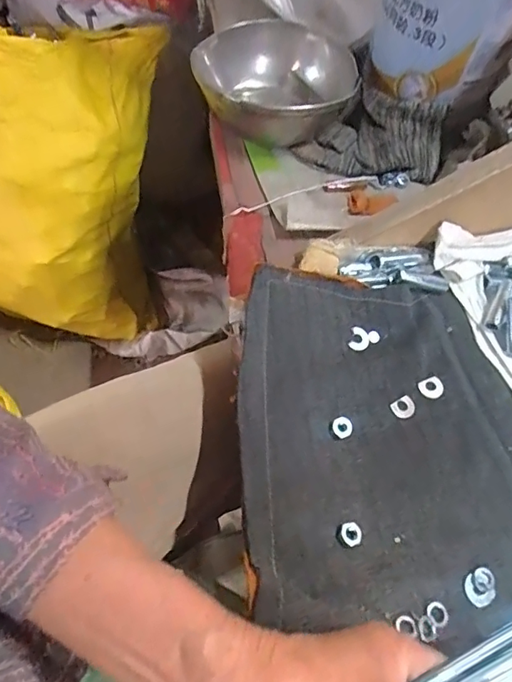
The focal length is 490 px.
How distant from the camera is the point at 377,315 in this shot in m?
0.386

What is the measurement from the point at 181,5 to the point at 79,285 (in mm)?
455

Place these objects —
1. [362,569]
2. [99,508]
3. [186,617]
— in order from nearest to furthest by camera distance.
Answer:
[186,617], [99,508], [362,569]

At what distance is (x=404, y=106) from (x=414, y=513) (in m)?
0.371

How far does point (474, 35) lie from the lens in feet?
1.332

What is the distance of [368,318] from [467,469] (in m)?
0.131

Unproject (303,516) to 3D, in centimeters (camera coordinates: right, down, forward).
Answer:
(3.0, 11.2, 31.0)

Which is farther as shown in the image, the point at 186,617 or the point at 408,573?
the point at 408,573

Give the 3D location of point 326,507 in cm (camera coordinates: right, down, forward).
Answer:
(4.5, 10.8, 31.4)

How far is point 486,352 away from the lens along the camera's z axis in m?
0.380

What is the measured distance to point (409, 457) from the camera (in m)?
0.338

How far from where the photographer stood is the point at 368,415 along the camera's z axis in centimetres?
34.8

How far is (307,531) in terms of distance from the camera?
1.000 ft

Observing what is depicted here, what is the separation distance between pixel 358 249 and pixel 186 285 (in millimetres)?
552

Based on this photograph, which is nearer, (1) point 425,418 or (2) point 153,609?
(2) point 153,609

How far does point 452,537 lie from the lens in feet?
1.034

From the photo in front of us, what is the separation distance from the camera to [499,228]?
0.405 m

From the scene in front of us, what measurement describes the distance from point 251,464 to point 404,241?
223 mm

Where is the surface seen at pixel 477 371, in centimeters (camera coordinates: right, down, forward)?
(17.0, 2.4, 37.4)

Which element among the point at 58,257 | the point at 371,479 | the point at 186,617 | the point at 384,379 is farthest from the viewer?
the point at 58,257

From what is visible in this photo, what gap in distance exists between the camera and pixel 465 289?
1.313 feet

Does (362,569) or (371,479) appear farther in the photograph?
(371,479)

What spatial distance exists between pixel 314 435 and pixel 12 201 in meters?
0.568
